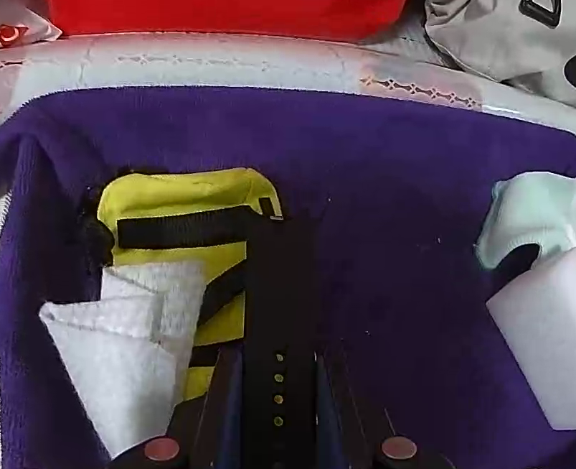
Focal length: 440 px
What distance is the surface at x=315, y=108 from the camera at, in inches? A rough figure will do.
Roughly 8 inches
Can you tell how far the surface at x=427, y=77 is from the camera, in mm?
Roughly 230 millimetres
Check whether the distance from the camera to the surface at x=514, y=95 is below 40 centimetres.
Yes
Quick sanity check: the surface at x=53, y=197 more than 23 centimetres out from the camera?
No
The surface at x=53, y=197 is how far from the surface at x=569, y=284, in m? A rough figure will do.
Roughly 0.21 metres
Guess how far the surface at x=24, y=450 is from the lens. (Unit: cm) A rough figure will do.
Roughly 10 centimetres
